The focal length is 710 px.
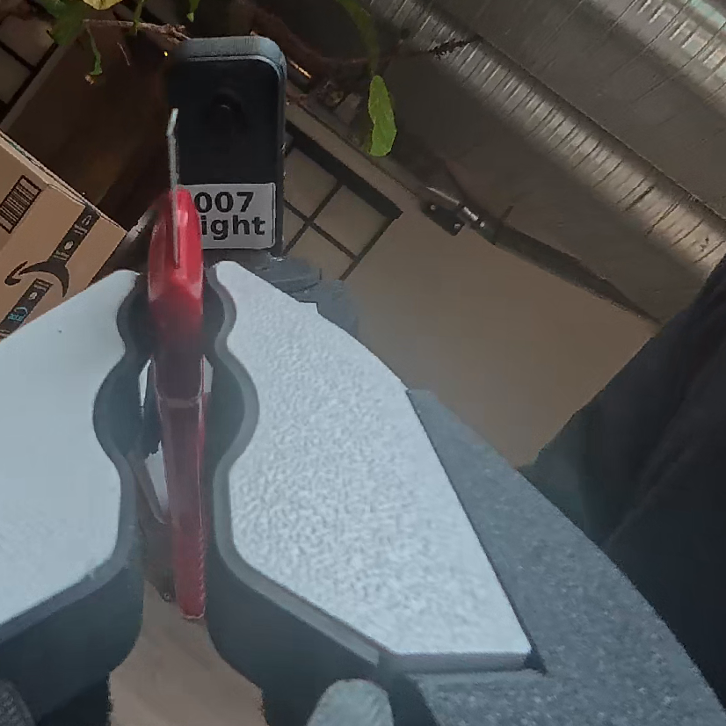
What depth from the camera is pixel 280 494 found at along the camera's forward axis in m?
0.080

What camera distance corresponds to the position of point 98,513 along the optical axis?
0.073m

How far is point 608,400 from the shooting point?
44.8 cm

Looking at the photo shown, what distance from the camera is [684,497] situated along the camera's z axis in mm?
313

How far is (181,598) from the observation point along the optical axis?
5.64 inches

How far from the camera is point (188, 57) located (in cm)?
23.5

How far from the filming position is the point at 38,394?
0.086 m

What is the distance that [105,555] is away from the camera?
6.9 cm

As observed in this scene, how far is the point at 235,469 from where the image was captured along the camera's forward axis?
3.22 inches
